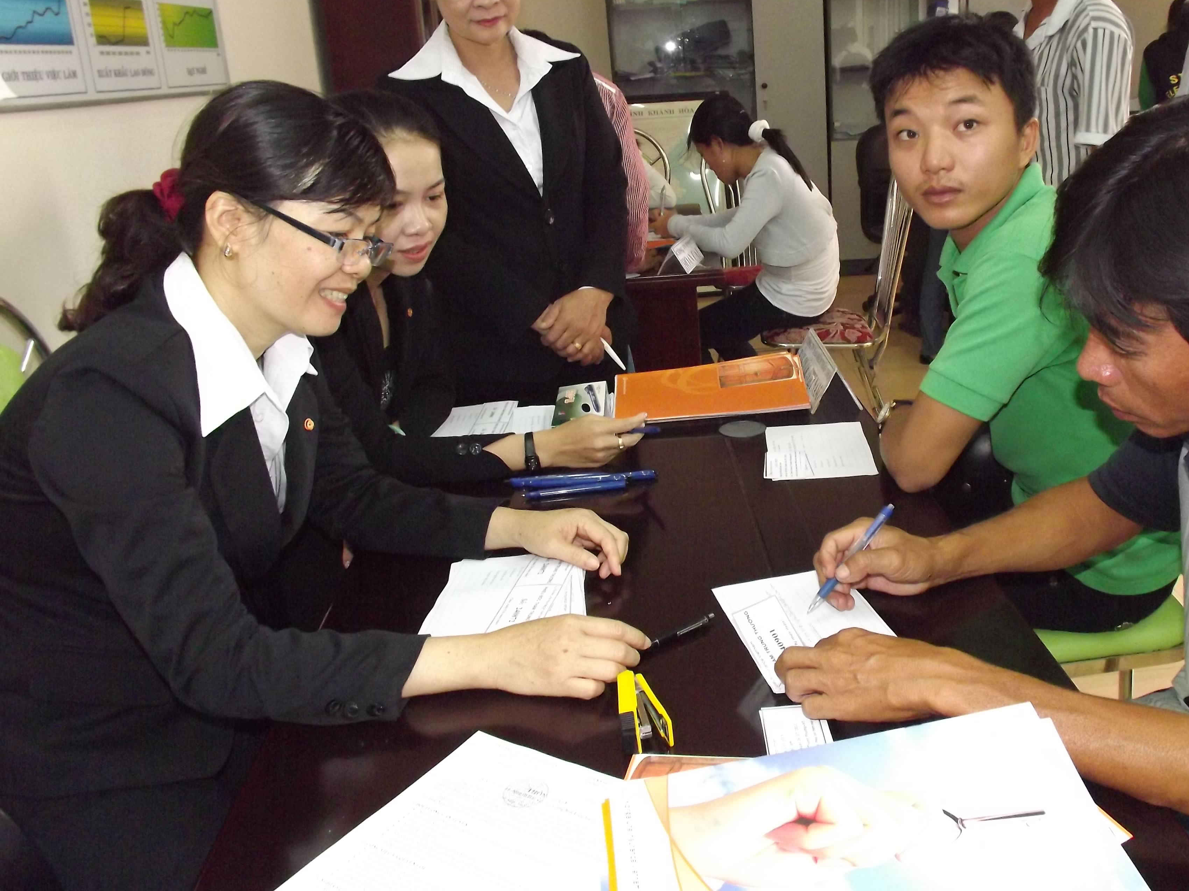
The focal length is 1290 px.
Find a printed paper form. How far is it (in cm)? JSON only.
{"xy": [786, 618], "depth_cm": 113.4}
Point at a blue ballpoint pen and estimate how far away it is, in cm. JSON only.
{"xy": [578, 478], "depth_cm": 144.8}
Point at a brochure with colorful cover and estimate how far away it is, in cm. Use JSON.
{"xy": [714, 389], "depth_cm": 175.4}
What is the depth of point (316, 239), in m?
1.212
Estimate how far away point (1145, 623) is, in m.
1.507
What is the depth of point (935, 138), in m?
1.525
